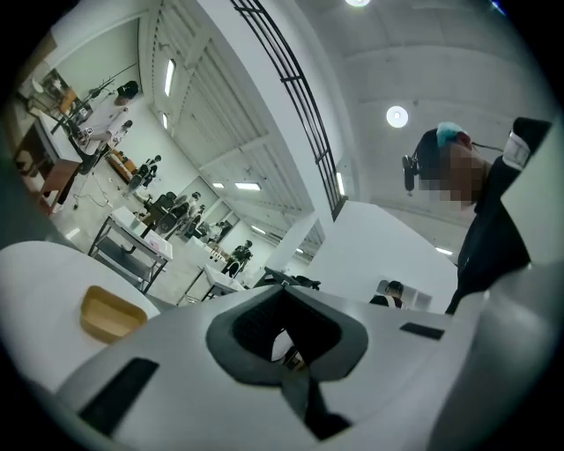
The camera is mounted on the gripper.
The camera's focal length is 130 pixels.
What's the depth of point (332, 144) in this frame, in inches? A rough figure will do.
118
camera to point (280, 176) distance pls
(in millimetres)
2774
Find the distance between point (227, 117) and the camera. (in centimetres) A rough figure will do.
214
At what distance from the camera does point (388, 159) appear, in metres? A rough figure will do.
3.32
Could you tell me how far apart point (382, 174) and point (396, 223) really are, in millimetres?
2486
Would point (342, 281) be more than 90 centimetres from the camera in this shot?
yes
